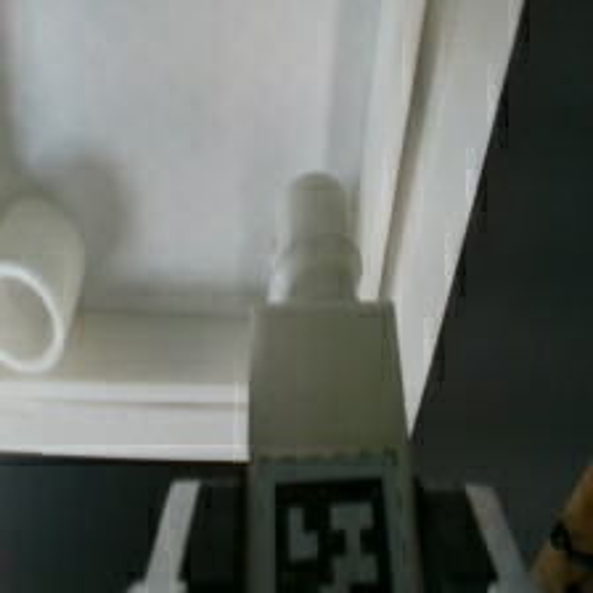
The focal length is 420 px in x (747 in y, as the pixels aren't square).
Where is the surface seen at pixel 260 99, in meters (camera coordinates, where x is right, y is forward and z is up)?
(-0.015, 0.158, 0.041)

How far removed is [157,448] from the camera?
0.615 feet

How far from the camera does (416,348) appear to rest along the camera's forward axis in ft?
0.574

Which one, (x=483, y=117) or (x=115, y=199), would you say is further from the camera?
(x=115, y=199)

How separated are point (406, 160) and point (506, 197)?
62 mm

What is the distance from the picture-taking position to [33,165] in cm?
16.1

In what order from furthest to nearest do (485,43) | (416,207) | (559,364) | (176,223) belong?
1. (559,364)
2. (176,223)
3. (416,207)
4. (485,43)

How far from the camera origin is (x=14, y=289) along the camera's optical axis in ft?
0.566

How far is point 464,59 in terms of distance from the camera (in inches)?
5.17

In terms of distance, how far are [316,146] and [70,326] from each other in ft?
0.380

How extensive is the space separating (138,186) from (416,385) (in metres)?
0.126

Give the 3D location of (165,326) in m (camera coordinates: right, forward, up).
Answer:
(-0.061, 0.189, -0.009)

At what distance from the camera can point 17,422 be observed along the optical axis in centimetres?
17.6

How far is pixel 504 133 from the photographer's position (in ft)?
0.571

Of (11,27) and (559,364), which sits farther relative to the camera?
(559,364)

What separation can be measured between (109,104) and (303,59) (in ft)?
0.235

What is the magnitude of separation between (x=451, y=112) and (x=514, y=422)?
150 millimetres

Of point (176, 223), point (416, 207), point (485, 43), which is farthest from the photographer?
point (176, 223)

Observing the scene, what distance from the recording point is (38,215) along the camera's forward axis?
0.165m

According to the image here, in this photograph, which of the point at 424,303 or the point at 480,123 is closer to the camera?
the point at 480,123

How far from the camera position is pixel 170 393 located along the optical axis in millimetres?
179

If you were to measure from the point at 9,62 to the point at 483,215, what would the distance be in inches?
7.51

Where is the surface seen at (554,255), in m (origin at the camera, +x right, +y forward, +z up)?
(0.121, 0.200, 0.010)
